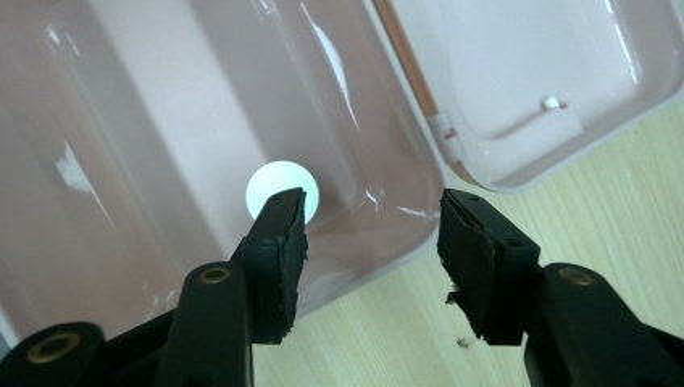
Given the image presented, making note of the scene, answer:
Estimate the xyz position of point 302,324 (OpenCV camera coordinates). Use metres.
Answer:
(-0.028, 0.096, 0.254)

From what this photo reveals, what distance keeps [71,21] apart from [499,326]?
0.944ft

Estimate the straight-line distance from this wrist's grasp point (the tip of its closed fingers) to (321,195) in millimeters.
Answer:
139

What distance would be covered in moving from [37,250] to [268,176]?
0.533ft

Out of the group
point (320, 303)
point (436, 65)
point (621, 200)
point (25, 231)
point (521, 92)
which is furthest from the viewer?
point (621, 200)

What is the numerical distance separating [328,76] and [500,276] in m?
0.21

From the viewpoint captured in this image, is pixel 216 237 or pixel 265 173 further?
pixel 216 237

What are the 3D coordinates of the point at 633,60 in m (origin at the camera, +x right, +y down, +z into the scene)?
(0.165, -0.075, 0.197)

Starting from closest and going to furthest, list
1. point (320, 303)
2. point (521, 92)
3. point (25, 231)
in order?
point (320, 303) → point (521, 92) → point (25, 231)

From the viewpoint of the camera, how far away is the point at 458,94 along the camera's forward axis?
0.539 feet

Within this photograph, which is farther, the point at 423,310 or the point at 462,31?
the point at 423,310

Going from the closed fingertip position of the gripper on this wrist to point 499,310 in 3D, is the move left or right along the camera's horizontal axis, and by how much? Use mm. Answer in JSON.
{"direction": "right", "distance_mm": 24}

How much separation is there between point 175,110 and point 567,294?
0.24m

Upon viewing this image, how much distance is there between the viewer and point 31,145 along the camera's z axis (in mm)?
219

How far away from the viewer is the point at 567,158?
15.8cm

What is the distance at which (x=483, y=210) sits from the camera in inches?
3.42

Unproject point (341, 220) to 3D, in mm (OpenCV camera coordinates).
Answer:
(0, 20, 254)

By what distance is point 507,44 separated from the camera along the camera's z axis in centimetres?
18.2

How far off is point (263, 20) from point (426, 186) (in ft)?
0.58

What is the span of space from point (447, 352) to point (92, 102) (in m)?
0.31

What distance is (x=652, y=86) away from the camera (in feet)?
0.62

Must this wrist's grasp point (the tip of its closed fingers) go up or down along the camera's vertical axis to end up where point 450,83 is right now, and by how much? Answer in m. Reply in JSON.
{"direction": "up", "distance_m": 0.057}

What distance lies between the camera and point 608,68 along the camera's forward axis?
0.20 metres

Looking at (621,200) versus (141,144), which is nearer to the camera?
(141,144)

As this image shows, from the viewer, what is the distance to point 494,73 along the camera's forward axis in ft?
0.58

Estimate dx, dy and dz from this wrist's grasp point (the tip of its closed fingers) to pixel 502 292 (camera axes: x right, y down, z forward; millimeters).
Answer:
(24, 14, -41)

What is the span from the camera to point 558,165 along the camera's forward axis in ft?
0.51
